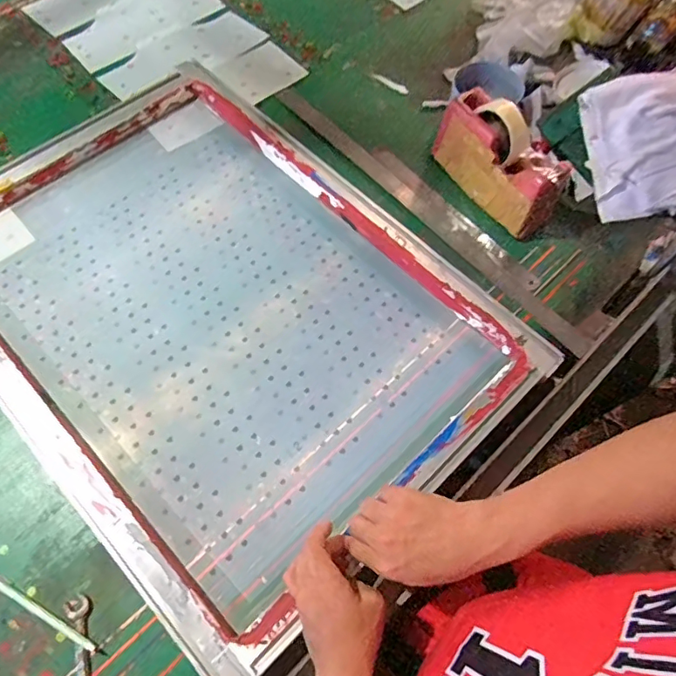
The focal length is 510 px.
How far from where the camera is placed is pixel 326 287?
0.702 m

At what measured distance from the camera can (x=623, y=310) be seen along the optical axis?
71.1 centimetres

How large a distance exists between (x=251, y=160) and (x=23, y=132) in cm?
35.8

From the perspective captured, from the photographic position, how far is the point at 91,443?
58.6cm

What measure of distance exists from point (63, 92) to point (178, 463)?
653 mm

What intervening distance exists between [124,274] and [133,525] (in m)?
0.338

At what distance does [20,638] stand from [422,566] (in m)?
0.407

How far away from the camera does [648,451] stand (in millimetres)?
404

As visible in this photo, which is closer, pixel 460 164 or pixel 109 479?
pixel 109 479

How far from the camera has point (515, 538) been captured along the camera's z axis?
0.431 m

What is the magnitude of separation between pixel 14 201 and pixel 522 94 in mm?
774

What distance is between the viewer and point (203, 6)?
933 mm

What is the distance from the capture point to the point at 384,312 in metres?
0.685

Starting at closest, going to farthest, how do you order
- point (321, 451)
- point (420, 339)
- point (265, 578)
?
point (265, 578) → point (321, 451) → point (420, 339)

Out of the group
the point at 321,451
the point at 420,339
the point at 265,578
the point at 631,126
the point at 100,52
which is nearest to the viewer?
the point at 265,578

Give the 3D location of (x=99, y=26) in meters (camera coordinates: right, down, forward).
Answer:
(-0.414, -0.536, 0.912)

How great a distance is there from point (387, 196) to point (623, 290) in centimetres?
35.7

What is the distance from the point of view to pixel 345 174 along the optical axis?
2.510 feet

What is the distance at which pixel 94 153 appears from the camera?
30.43 inches

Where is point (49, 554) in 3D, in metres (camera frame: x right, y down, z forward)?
(-0.308, 0.231, 0.527)

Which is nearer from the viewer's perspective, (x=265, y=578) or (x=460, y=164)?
(x=265, y=578)

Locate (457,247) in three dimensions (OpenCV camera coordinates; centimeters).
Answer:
(16.8, -12.6, 72.9)

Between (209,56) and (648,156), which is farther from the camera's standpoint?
(209,56)
